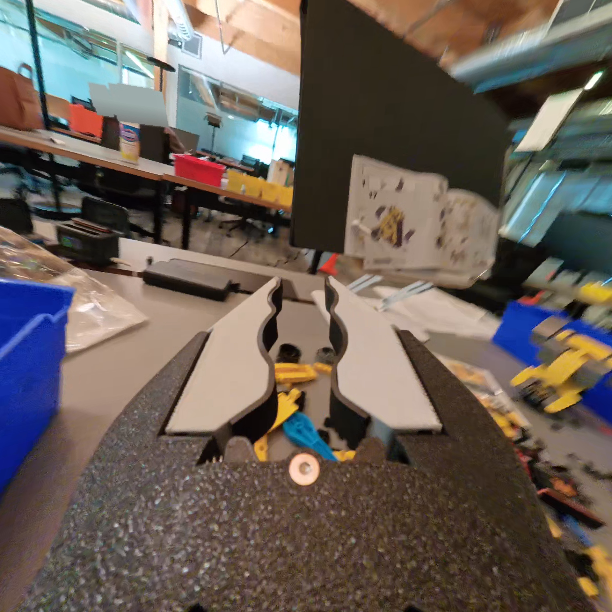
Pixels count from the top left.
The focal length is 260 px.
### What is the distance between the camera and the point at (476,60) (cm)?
304.3 cm

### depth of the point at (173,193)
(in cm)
345.5 cm

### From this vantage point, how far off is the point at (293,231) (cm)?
29.9 cm

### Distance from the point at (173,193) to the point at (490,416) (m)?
4.149 m

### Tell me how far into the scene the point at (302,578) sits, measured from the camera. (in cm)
3.9 cm

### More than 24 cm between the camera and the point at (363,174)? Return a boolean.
true

